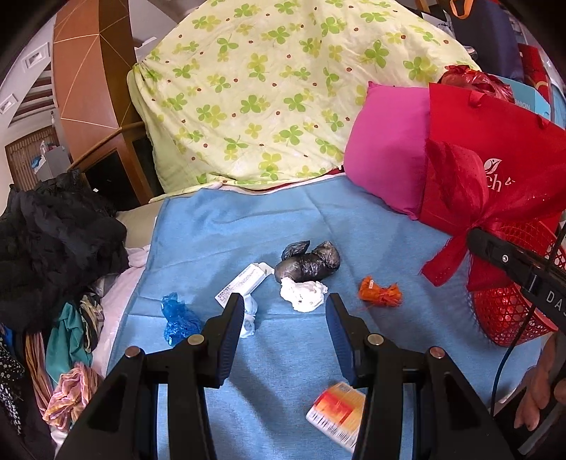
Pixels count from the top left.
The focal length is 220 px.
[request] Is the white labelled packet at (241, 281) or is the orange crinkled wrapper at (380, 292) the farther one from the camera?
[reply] the white labelled packet
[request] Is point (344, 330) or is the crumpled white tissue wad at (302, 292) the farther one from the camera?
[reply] the crumpled white tissue wad at (302, 292)
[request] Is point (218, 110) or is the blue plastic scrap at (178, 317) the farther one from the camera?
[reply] point (218, 110)
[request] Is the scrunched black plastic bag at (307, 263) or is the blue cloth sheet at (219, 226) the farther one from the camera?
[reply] the blue cloth sheet
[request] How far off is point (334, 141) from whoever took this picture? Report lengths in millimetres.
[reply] 853 mm
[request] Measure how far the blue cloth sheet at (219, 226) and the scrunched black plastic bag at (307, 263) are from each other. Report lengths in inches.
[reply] 14.0 in
